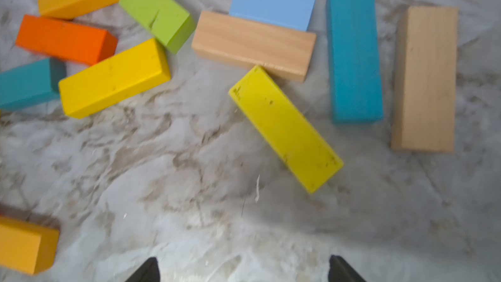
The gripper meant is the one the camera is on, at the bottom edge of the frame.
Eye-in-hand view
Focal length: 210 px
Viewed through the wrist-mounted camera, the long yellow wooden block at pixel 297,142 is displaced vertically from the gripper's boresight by 3 centimetres up.
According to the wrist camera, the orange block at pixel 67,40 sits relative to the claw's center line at 8 centimetres up.
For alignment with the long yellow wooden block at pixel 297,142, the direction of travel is right.
